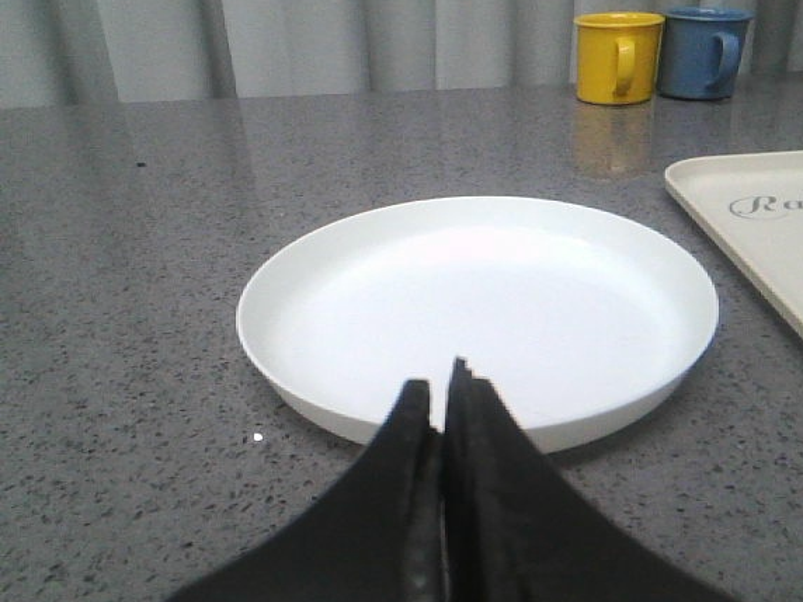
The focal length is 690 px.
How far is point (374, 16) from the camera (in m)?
0.676
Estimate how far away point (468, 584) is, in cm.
8.2
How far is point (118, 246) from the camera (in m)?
0.370
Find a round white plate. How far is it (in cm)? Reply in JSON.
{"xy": [478, 317], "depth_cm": 28.6}
